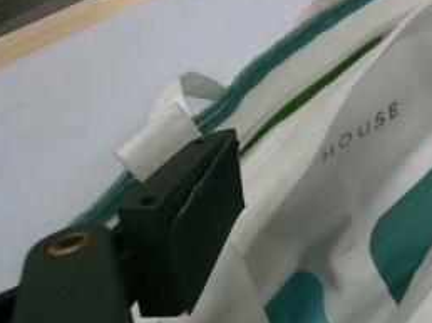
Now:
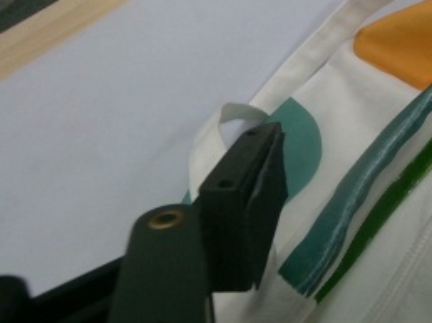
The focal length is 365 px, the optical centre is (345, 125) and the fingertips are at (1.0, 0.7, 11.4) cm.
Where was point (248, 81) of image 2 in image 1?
[228, 70]
